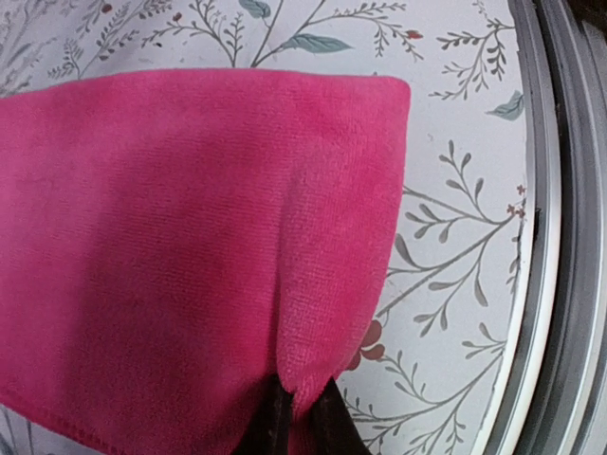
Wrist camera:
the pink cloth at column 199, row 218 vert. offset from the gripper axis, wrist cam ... Up: 4.8 centimeters
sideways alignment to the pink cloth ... Left: 3.1 centimeters
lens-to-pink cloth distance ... 9.5 centimeters
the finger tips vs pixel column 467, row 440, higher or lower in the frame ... Higher
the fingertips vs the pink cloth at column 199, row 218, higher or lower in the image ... Lower
